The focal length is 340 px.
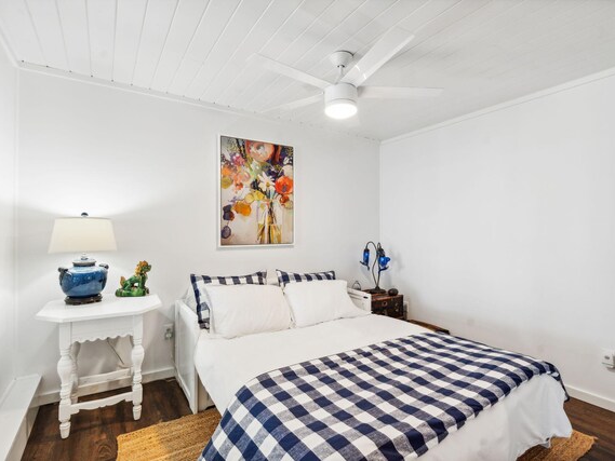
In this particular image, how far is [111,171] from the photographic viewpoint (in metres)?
2.65

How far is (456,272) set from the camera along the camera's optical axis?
3378 millimetres

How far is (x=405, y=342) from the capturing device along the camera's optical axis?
7.33 feet

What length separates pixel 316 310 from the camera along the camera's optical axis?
2758mm

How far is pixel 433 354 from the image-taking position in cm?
203

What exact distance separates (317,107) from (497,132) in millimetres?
1627

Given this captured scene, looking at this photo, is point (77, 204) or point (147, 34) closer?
point (147, 34)

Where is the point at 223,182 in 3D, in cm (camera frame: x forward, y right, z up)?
(310, -77, 43)

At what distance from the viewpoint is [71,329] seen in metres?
2.09

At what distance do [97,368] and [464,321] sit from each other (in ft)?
10.6

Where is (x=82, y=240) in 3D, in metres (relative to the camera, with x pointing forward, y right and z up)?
(2.20, -1.46, -0.06)

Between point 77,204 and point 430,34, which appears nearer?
point 430,34

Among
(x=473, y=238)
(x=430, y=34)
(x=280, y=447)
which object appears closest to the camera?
(x=280, y=447)

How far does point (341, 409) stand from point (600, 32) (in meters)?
2.50

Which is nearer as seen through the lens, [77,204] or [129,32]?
[129,32]

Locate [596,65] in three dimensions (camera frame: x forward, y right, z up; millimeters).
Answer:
(2330, 1969, 1129)

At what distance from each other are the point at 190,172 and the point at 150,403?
185 centimetres

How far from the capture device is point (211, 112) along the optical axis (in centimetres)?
305

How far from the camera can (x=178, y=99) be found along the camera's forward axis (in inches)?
114

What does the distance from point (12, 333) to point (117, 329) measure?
2.44 feet

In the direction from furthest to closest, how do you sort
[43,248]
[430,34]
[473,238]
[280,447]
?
[473,238], [43,248], [430,34], [280,447]

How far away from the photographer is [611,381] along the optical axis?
242 cm

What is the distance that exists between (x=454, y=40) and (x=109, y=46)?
2121mm
